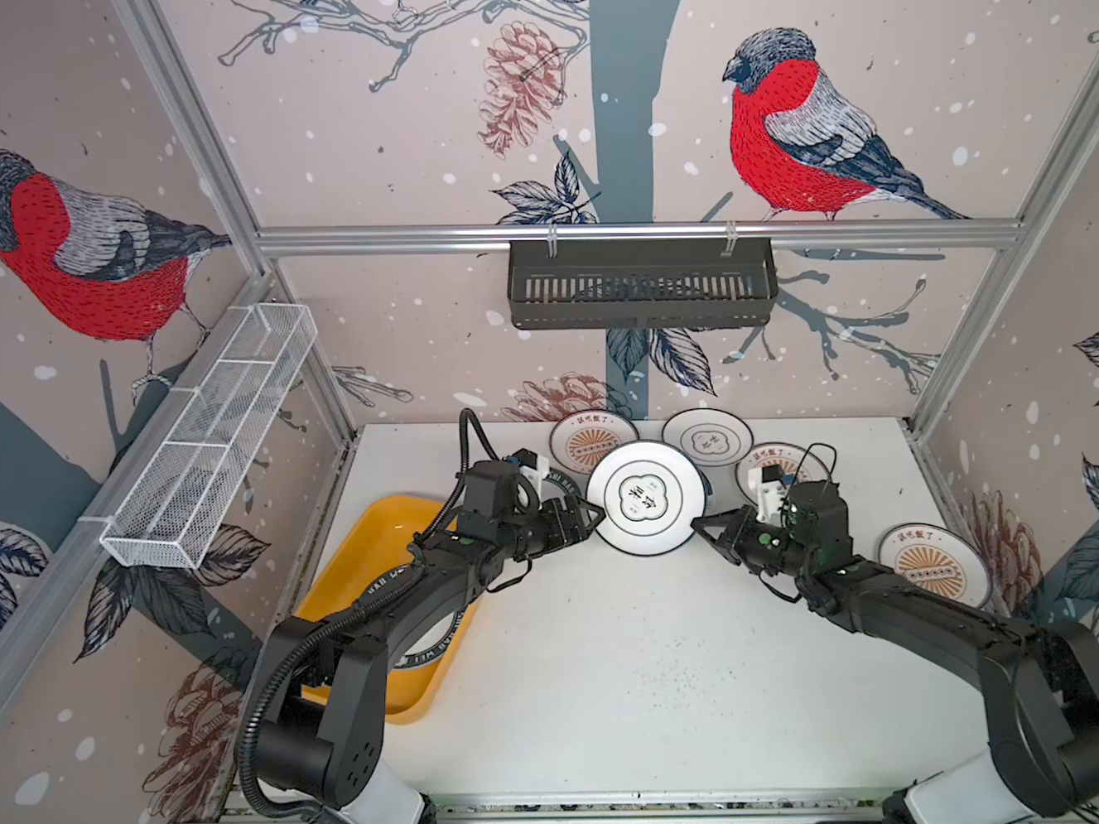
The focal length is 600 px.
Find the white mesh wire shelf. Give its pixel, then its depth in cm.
(251, 361), 89.3 cm
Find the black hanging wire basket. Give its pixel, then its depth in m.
(592, 289), 1.068 m
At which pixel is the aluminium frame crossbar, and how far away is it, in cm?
(576, 236), 93.8 cm
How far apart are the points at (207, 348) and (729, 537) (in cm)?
76.1
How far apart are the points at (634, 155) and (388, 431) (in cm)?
71.0
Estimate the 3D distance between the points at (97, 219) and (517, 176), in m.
0.522
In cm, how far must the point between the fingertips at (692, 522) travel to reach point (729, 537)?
10.7
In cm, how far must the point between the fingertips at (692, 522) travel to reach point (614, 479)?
13.3
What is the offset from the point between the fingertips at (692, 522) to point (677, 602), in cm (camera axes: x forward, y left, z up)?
10.5, 1.0, -13.7
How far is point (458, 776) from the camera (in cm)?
82.2
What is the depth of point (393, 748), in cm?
83.0
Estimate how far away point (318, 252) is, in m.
0.972
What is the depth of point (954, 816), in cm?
59.1
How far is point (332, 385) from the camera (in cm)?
118.2
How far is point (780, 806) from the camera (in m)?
0.805
